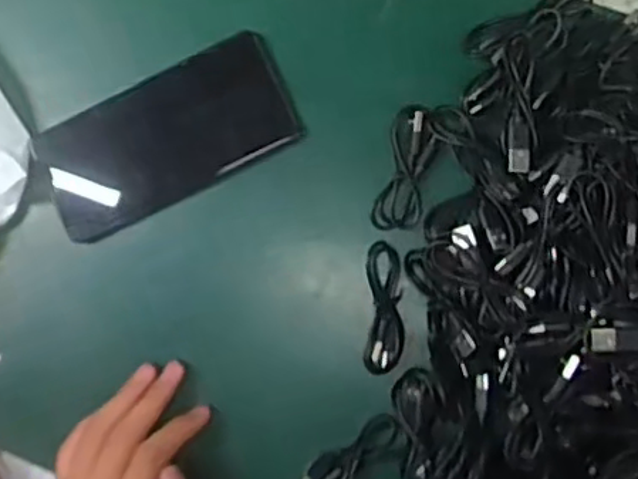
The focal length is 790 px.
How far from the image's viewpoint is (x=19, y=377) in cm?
51.0

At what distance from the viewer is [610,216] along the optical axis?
42.2 cm

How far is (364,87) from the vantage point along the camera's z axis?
1.599ft

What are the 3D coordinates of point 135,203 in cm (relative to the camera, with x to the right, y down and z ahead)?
(-11.5, -2.2, 49.9)

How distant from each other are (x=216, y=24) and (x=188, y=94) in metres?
0.052

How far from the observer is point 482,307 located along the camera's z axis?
458 millimetres

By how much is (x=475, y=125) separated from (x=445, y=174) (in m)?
0.033

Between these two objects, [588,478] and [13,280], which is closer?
[588,478]

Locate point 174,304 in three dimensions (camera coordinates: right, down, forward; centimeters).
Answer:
(-9.2, 4.1, 50.3)

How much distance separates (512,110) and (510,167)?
0.110 ft

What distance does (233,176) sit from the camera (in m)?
0.498

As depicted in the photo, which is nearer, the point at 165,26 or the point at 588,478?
the point at 588,478

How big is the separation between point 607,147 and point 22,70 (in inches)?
14.38

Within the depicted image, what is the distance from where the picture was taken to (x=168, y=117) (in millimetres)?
492

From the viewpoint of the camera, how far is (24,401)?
50.9 centimetres

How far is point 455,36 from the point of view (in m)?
0.480

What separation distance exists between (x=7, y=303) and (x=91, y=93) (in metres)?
0.146

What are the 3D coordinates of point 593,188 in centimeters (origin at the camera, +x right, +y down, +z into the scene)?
(15.0, -2.8, 43.2)

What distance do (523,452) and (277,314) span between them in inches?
6.61

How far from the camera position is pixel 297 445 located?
49.1cm
